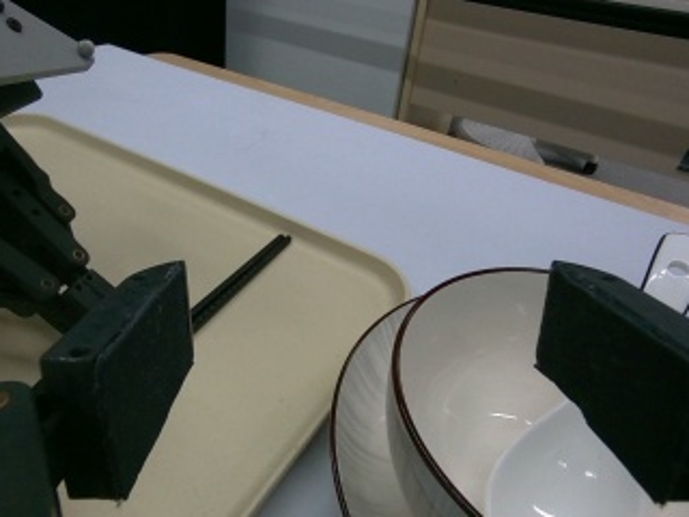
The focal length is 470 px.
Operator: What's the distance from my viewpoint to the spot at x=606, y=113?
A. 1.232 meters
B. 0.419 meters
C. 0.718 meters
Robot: A.
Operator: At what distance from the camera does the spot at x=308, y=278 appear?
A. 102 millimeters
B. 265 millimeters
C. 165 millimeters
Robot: B.
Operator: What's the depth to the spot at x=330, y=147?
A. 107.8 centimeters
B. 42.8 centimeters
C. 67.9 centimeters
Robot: B.
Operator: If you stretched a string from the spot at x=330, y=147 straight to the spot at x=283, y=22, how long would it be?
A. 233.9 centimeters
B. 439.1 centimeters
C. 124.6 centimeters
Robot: C.
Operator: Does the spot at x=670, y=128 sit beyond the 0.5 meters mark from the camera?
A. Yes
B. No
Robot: A.
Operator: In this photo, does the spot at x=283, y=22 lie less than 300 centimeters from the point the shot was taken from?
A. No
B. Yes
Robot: B.
